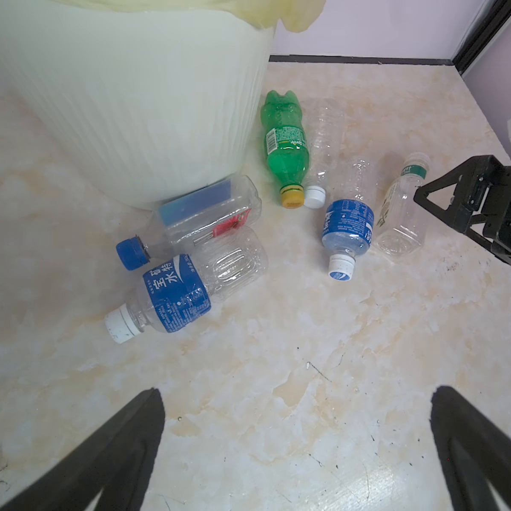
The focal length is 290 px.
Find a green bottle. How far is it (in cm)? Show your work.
Position in the image: (285, 142)
Edge pixels: (278, 94), (295, 207)
Span in pixels = √((295 − 278)² + (207 − 94)²) = 114 px
True span ≈ 15.8 cm
Distance = focal length × true span ÷ span in pixels = 290 × 15.8 ÷ 114 = 40.2 cm
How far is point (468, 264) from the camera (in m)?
0.45
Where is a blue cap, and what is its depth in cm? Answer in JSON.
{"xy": [132, 254], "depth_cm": 29.6}
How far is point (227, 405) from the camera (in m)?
0.30
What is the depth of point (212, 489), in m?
0.27
